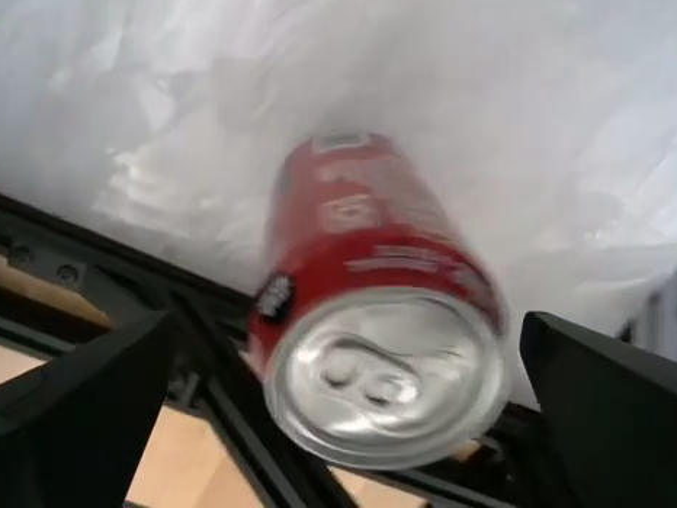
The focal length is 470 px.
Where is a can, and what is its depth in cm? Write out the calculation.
Position in the image: (376, 318)
Opposite edges: (254, 301), (500, 301)
Apparent size = 500 - 254 = 246 px
Physical size ≈ 5.6 cm
Distance from the camera = focal length · physical size / apparent size = 470 · 5.6 / 246 = 10.7 cm
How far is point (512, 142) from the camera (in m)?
0.203
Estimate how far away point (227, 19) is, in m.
0.183
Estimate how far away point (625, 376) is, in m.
0.073
